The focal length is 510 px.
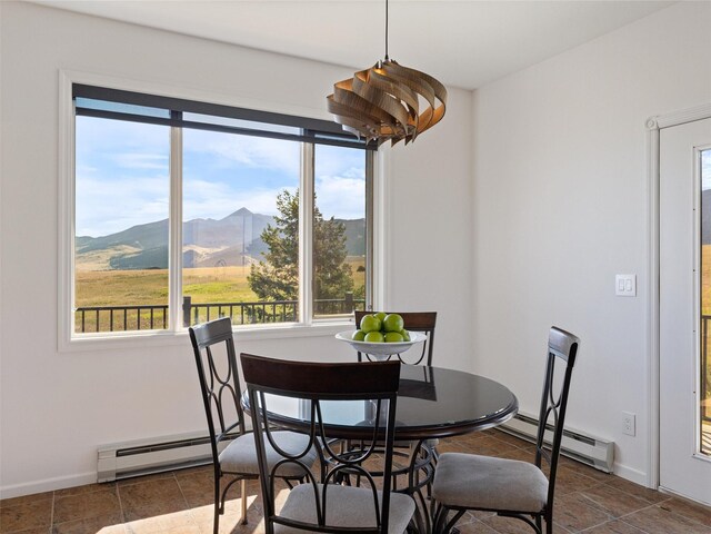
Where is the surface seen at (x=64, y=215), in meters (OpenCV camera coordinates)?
(-1.61, -0.29, 2.85)

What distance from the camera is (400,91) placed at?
71.2 inches

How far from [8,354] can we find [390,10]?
9.12 feet

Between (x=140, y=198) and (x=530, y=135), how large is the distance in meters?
2.69

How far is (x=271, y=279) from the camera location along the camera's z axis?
3.56 metres

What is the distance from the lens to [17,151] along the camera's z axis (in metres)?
2.74

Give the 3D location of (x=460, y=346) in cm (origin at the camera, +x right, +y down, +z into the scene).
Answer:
(86, 65, 420)

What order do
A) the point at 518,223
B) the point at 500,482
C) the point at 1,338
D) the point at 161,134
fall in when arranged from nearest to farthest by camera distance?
the point at 500,482 < the point at 1,338 < the point at 161,134 < the point at 518,223

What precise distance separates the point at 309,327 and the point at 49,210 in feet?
5.60

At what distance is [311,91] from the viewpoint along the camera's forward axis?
3.58m

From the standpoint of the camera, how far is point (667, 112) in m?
2.82

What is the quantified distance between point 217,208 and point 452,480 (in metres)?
2.29

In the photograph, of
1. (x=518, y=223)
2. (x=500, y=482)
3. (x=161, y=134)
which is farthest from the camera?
(x=518, y=223)

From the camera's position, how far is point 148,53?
306 centimetres

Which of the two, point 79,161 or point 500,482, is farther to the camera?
point 79,161

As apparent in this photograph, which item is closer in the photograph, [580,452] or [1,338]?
[1,338]

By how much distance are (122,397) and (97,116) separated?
1.64 metres

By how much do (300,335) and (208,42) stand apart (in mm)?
1972

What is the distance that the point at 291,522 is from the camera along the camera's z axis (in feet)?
5.00

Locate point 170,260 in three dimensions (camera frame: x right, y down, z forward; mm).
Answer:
(-1156, -38, 3219)

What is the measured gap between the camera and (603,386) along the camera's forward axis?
126 inches

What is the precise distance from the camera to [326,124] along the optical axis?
3623 millimetres
